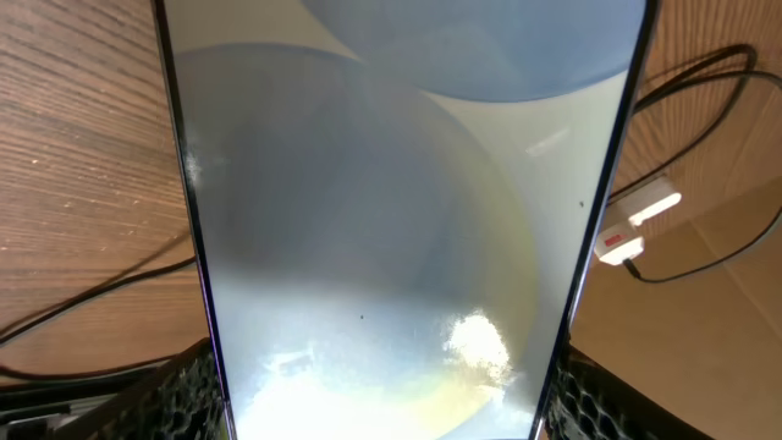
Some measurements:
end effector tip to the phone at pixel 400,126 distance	5.6cm
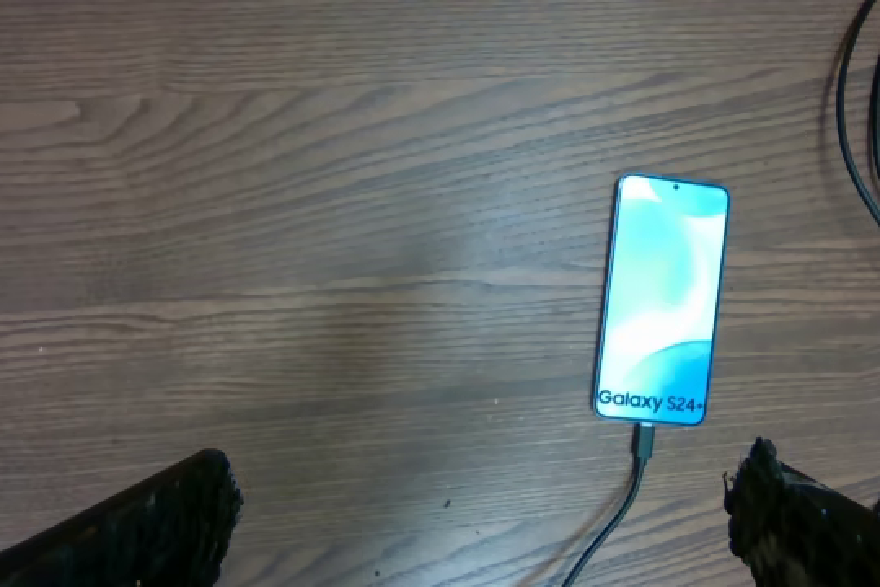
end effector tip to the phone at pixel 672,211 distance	28.4cm
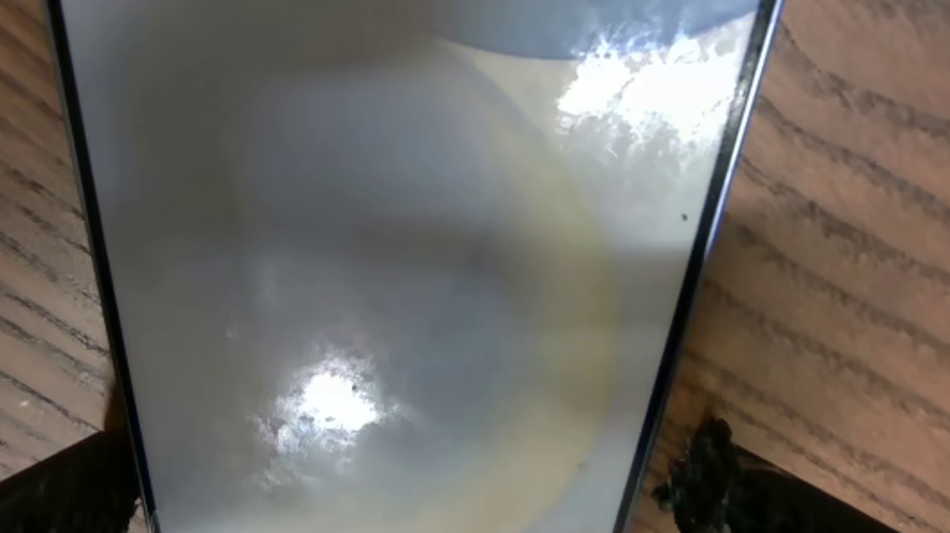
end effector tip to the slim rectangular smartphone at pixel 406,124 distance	5.5cm
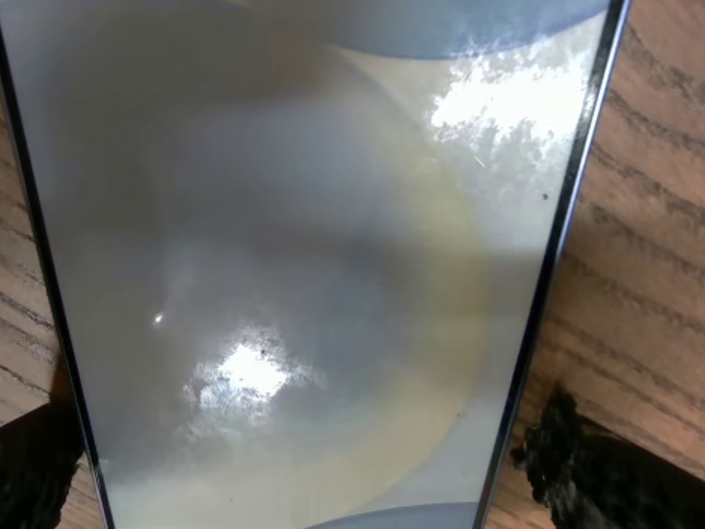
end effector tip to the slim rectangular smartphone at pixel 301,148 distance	5.5cm
